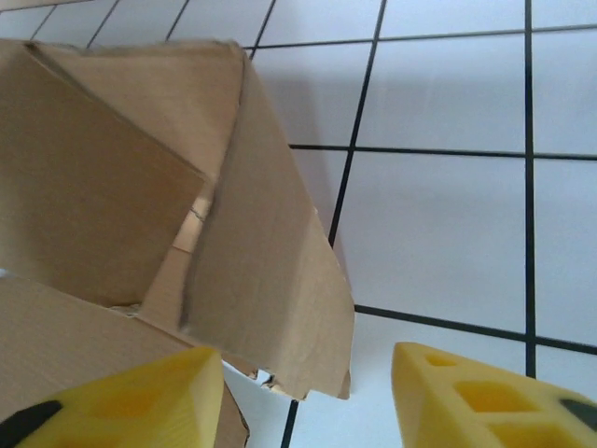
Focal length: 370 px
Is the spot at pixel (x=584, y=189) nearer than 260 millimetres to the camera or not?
yes
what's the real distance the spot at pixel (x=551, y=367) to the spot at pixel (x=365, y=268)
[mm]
It comes to 92 millimetres.
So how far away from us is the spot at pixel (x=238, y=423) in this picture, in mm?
The camera is 178 millimetres from the spot at pixel (x=238, y=423).
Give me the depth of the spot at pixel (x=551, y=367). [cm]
Somewhere near 15.7 centimetres.
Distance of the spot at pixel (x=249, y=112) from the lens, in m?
0.066 metres from the camera.
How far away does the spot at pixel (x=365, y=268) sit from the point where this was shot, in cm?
Close to 19.8 centimetres.
